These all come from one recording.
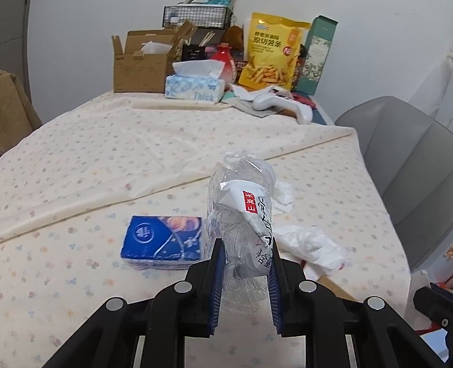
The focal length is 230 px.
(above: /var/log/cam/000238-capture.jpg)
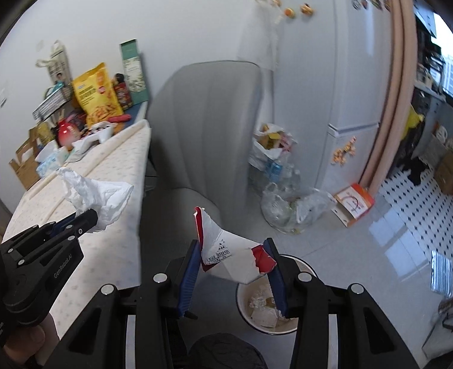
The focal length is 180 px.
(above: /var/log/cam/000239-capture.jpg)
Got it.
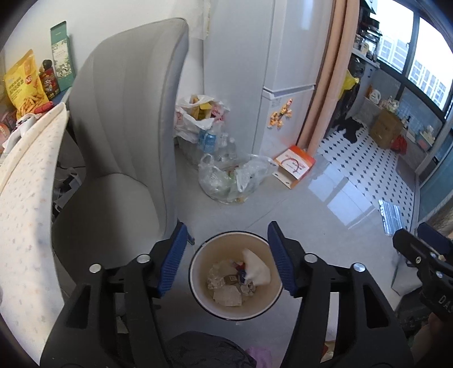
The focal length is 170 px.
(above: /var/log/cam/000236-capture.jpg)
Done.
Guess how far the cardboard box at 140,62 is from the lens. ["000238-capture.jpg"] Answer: roughly 52.2cm
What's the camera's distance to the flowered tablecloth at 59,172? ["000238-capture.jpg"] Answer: roughly 27.0cm
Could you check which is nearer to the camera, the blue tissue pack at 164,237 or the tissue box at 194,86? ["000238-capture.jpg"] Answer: the blue tissue pack
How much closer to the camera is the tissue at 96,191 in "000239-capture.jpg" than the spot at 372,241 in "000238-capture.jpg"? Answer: 8.1cm
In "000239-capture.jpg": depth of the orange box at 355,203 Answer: roughly 95.3cm
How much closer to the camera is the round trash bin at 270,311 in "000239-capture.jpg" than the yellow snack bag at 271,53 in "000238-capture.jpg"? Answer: 11.8cm
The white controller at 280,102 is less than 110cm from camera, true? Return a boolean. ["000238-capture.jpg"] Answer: true
